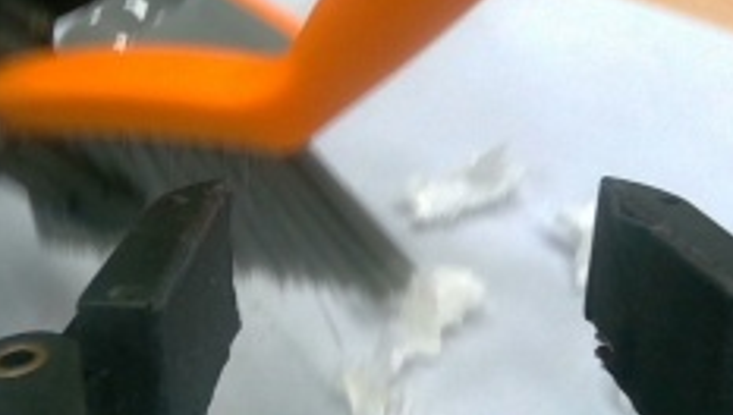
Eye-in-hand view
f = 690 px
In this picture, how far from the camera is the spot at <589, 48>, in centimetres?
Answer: approximately 39.4 centimetres
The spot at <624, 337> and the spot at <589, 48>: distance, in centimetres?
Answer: approximately 33.6 centimetres
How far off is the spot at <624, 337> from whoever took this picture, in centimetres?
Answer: approximately 9.1 centimetres
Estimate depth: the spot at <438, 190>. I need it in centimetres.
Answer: approximately 33.1 centimetres
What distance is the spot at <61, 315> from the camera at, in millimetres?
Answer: approximately 318 millimetres
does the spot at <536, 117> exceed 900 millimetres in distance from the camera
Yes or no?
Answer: no
